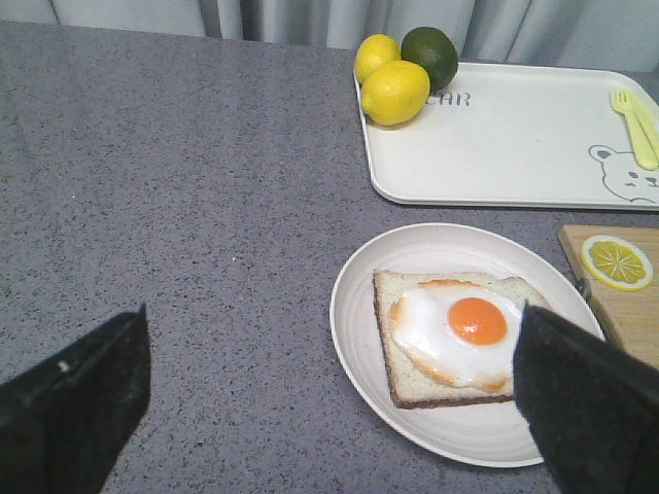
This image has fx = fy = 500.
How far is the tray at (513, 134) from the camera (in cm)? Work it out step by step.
Physical size ≈ 31.0 cm
Opposite edges: (364, 131), (627, 138)
Size in pixels = √((627 - 364)² + (138 - 131)²) = 263 px
Distance from the camera = focal length · physical size / size in pixels = 500 · 31.0 / 263 = 58.9 cm
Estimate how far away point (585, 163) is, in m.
0.555
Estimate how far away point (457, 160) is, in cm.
53.6
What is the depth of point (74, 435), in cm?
7.8
